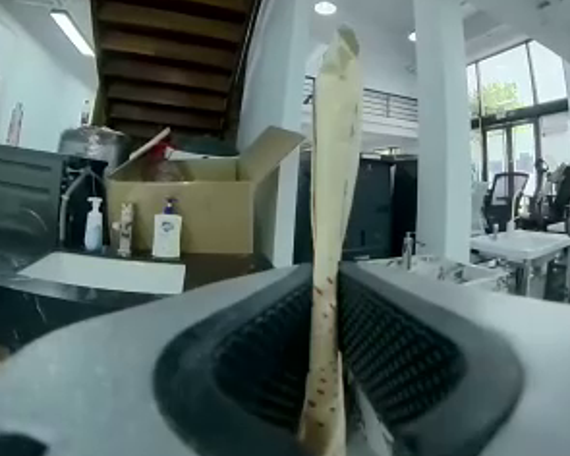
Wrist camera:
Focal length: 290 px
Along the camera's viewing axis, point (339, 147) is 4.3 in out.
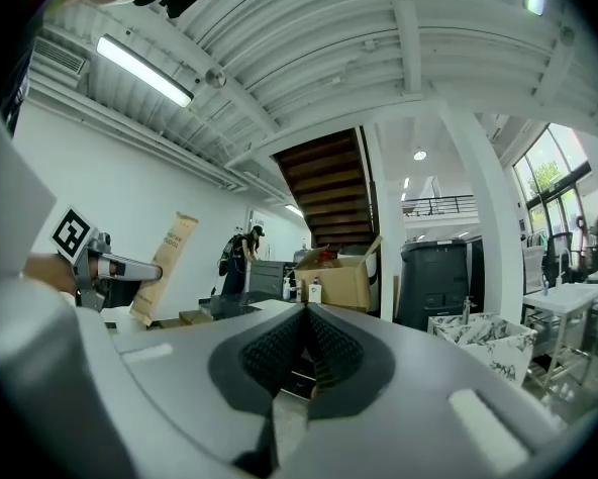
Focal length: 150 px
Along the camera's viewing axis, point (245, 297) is 46.5 in out.
